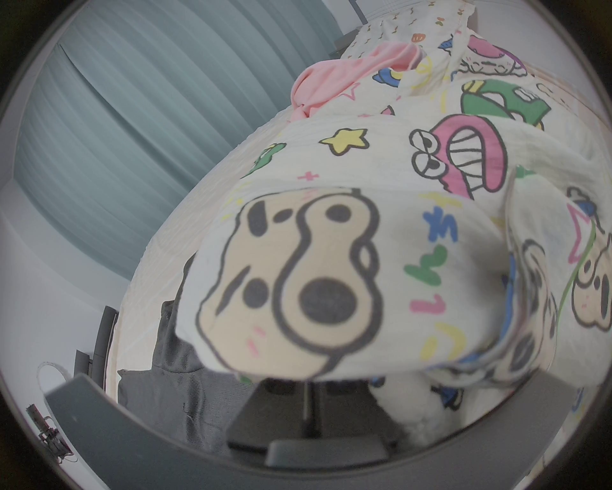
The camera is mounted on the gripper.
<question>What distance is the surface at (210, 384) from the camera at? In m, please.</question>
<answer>0.086</answer>
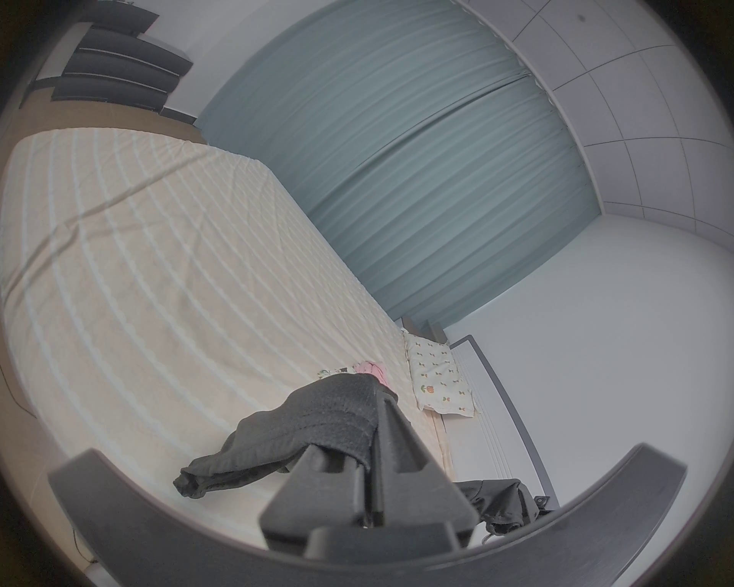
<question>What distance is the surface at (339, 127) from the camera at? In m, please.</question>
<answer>1.286</answer>
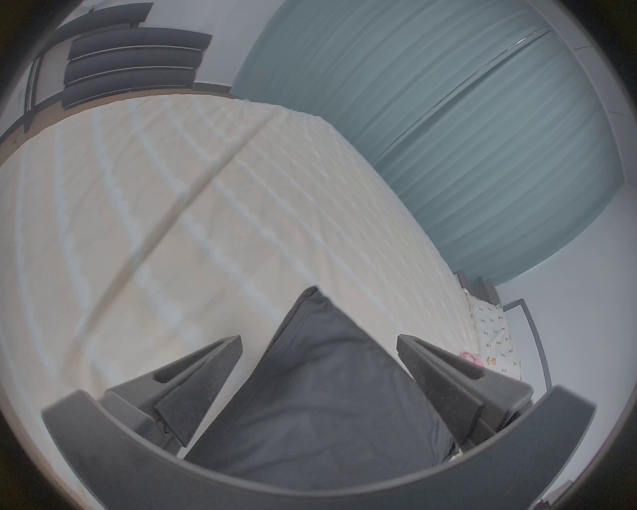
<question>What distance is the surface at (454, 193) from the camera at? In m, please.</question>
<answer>1.048</answer>
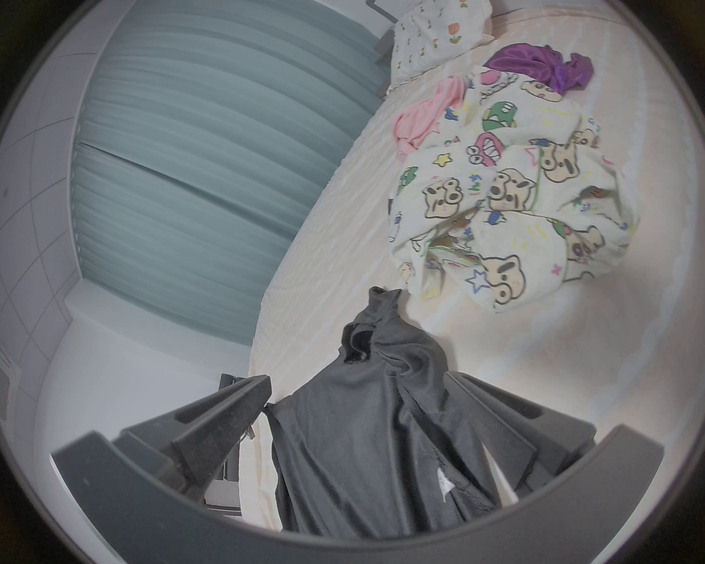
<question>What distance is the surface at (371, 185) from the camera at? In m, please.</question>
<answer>0.467</answer>
